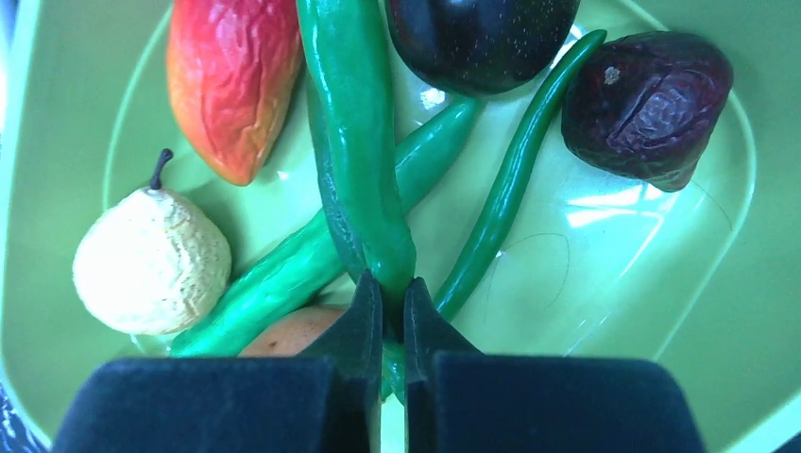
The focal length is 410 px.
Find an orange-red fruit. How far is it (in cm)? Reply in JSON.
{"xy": [234, 49], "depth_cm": 16.3}
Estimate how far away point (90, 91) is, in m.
0.183
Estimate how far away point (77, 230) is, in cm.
21.6
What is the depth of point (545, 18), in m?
0.127
